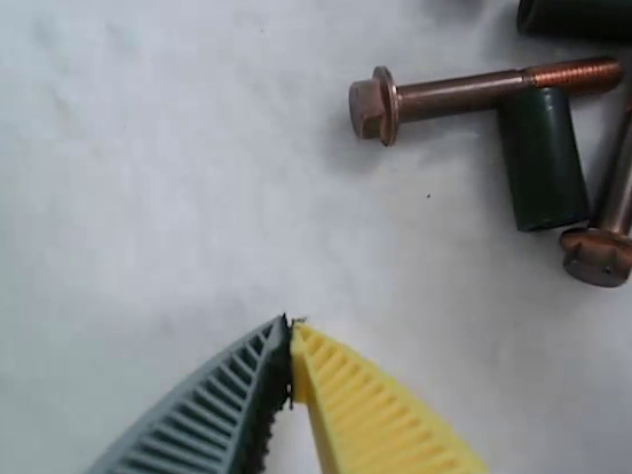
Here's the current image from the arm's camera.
camera distance: the point at [442, 405] less than the point at [357, 10]? -> Yes.
In this picture, how far from the camera is the point at [213, 76]? A rough figure will do. -> 7 inches.
Would you say the point at [575, 211] is behind the point at [1, 181], depth-wise, from the camera's view? -> No.
The point at [157, 458] is how far from the camera? A rough figure will do. -> 4 inches.
What's the as-the-crow-flies distance from the point at [157, 458] to the point at [1, 181]? A rough figure will do. -> 5 inches.
